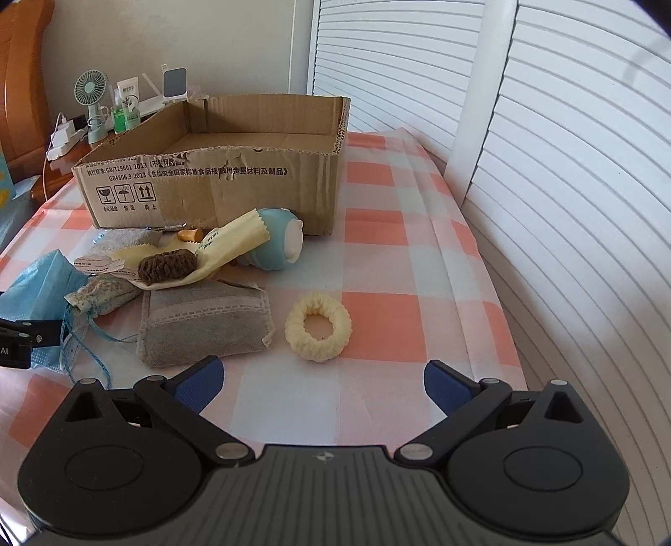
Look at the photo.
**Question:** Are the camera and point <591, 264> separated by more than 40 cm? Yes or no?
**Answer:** No.

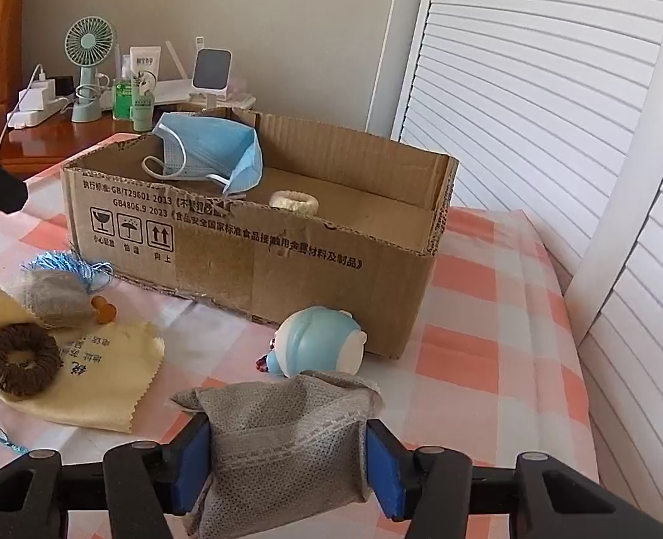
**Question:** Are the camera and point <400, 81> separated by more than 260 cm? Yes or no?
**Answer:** No.

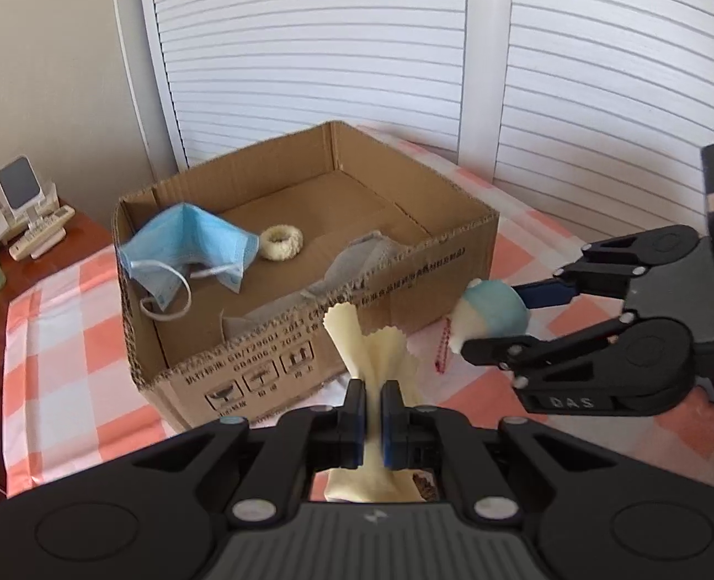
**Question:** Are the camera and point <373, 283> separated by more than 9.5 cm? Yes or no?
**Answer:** Yes.

